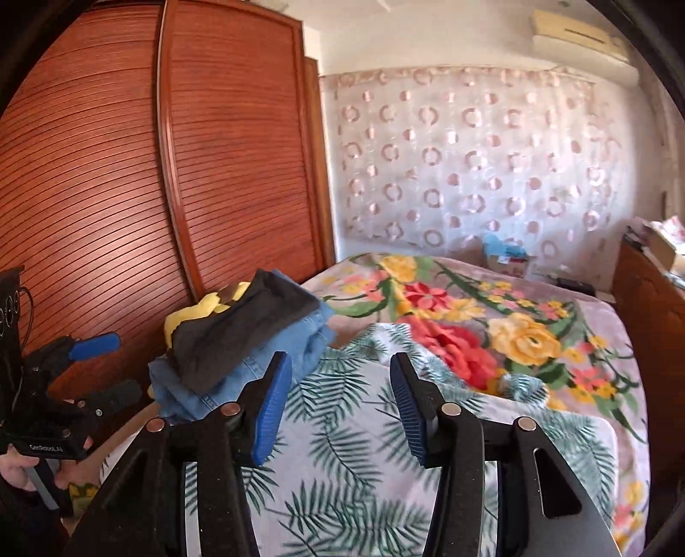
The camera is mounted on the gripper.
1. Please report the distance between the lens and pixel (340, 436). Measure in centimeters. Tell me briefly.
The distance from the camera to pixel (340, 436) is 28.8 cm.
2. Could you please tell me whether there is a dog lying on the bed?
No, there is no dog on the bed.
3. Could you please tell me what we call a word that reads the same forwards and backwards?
A palindrome
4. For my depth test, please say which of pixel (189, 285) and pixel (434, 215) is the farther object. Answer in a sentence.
Measured from the camera, the farther of pixel (189, 285) and pixel (434, 215) is pixel (434, 215).
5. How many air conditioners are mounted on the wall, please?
Just one.
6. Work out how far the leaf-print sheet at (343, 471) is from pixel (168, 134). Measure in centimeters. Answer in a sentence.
The real-world distance between the leaf-print sheet at (343, 471) and pixel (168, 134) is approximately 97.3 cm.
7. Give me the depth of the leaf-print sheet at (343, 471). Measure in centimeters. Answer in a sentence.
The picture puts the leaf-print sheet at (343, 471) at a depth of 24.5 cm.
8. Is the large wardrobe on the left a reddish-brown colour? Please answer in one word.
Yes
